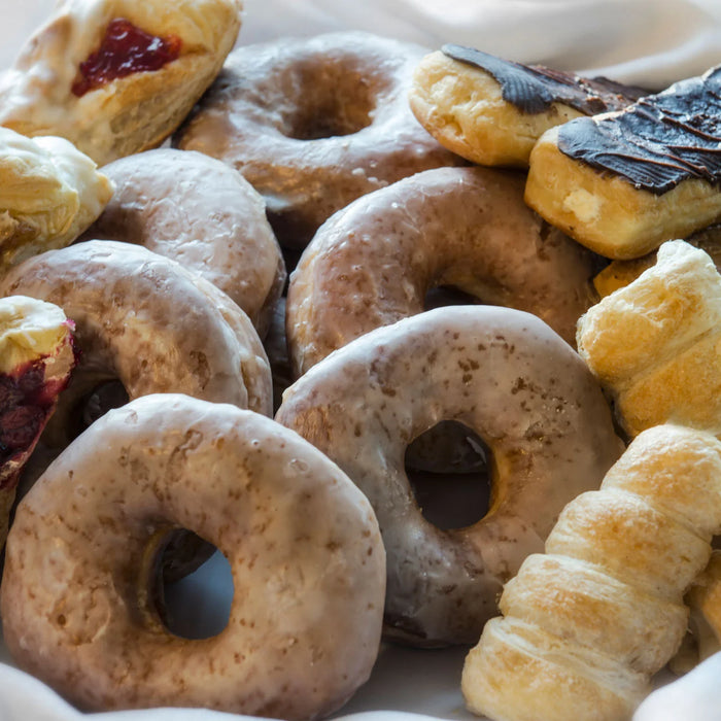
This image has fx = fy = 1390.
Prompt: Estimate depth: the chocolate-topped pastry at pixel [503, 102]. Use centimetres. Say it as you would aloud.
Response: forty-two centimetres

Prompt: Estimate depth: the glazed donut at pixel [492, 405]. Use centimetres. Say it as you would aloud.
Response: thirty-seven centimetres

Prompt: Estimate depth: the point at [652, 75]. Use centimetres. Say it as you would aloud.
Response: fifty-one centimetres

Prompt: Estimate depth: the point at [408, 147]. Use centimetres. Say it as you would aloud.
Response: forty-six centimetres

